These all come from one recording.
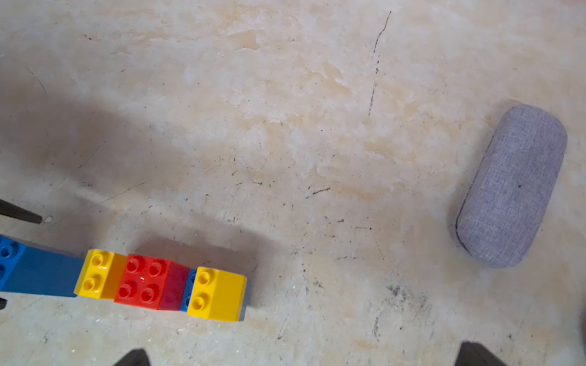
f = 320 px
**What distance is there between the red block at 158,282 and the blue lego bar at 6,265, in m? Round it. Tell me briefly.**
0.11 m

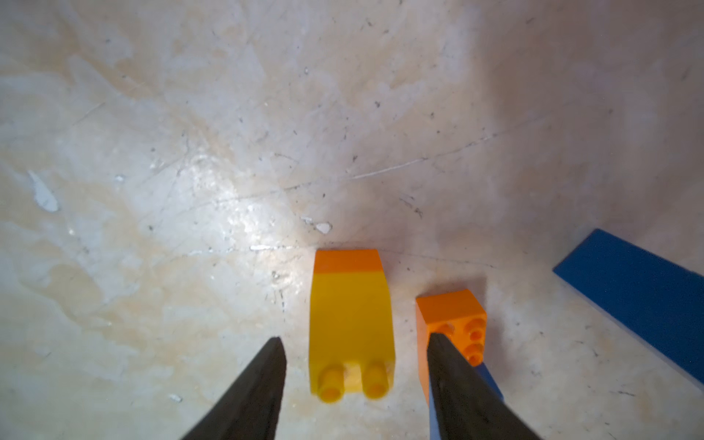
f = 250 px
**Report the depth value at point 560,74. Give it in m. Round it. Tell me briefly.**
Around 0.11 m.

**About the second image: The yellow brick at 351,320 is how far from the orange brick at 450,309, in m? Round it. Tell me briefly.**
Roughly 0.06 m in a straight line.

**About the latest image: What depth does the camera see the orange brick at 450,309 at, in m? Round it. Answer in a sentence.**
It's 0.13 m away.

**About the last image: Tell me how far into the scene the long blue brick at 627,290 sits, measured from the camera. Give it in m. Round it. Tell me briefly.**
0.11 m, roughly.

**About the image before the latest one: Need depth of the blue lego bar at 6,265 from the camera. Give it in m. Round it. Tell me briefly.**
Roughly 0.23 m from the viewpoint.

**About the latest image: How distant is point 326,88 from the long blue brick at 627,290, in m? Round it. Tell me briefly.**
Around 0.16 m, point to point.

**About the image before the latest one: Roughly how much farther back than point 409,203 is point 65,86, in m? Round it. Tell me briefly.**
Around 0.07 m deeper.

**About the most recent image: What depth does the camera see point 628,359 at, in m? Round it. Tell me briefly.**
About 0.18 m from the camera.

